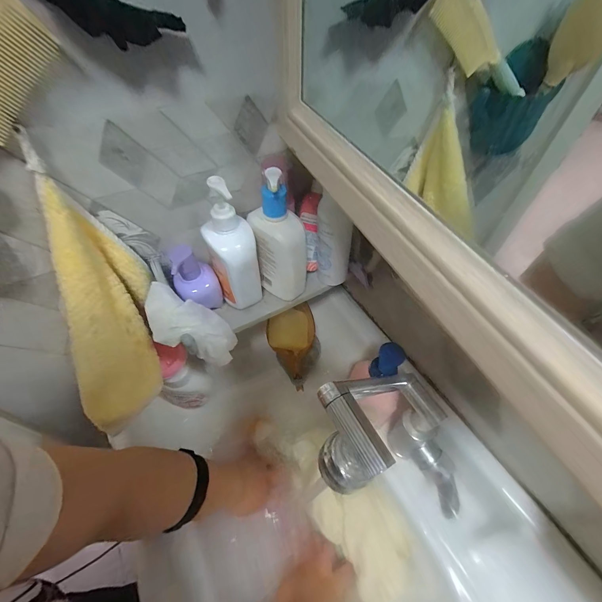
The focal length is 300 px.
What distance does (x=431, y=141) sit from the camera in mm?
424

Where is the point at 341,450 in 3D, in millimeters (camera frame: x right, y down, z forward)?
(34, 128, 257)

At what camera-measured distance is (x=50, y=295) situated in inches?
15.10

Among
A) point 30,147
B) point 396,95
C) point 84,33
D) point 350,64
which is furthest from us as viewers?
point 396,95

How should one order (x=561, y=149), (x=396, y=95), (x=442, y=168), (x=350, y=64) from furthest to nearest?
(x=561, y=149), (x=442, y=168), (x=396, y=95), (x=350, y=64)

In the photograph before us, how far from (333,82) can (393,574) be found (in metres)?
0.654

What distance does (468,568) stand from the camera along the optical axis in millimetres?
405

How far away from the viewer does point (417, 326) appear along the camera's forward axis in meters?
0.479

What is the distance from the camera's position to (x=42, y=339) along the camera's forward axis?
42.0 centimetres

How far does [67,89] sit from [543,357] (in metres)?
0.424

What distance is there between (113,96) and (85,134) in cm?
4.8

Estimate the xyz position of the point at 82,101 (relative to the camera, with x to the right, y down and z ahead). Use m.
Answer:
(-0.208, -0.190, 0.286)

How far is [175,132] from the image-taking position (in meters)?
0.329

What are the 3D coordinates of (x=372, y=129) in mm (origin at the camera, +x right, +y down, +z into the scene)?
(99, -236, 411)

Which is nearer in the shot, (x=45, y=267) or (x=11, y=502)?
(x=11, y=502)

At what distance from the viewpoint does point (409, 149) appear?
0.445 meters

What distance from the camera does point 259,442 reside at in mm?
542

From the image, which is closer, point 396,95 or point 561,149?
point 396,95

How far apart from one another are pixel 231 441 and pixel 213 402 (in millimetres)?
77

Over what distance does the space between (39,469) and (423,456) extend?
0.426m

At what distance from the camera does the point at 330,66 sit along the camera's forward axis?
325 mm

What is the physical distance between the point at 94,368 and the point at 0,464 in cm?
15.9

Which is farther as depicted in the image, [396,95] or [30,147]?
[396,95]
